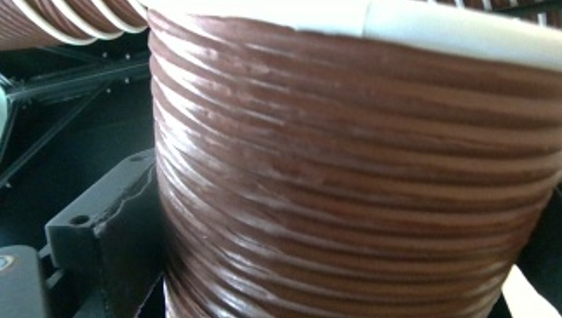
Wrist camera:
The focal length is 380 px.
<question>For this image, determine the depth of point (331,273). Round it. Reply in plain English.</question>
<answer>Point (331,273) is at a depth of 6 centimetres.</answer>
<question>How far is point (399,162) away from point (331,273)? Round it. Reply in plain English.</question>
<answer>Between point (399,162) and point (331,273), the distance is 2 centimetres.</answer>
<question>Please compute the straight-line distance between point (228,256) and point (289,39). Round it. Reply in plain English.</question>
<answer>Taking depth into account, point (228,256) and point (289,39) are 3 centimetres apart.</answer>
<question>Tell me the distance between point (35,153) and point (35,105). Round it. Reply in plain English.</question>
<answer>The straight-line distance between point (35,153) and point (35,105) is 18 centimetres.</answer>
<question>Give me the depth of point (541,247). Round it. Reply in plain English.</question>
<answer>Seen from the camera, point (541,247) lies at a depth of 7 centimetres.</answer>
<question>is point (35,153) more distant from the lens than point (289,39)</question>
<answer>yes</answer>
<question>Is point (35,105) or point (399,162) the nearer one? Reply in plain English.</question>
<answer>Point (35,105) and point (399,162) differ in depth, and the closer of them is point (399,162).</answer>
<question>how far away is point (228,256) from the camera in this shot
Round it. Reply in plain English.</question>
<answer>Relative to the camera, point (228,256) sits at a depth of 6 centimetres.</answer>
